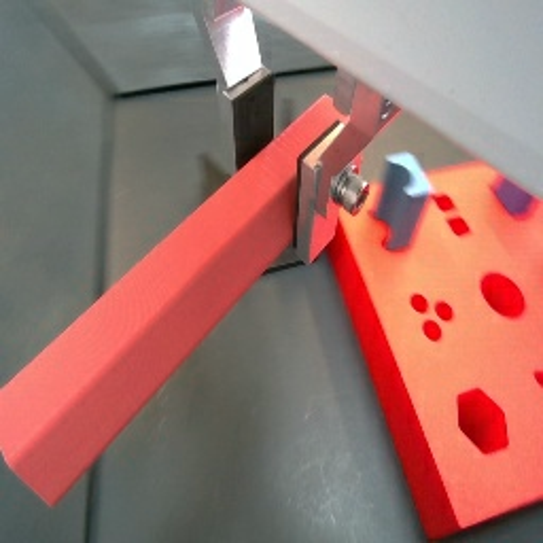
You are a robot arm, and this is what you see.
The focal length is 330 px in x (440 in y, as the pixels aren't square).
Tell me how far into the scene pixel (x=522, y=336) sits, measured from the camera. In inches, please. 10 inches
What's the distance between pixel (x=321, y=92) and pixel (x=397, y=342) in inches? 14 inches
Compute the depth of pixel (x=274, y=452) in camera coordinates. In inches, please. 10 inches
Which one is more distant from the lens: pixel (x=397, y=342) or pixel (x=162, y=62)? pixel (x=162, y=62)
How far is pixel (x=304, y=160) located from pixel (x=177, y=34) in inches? 19 inches
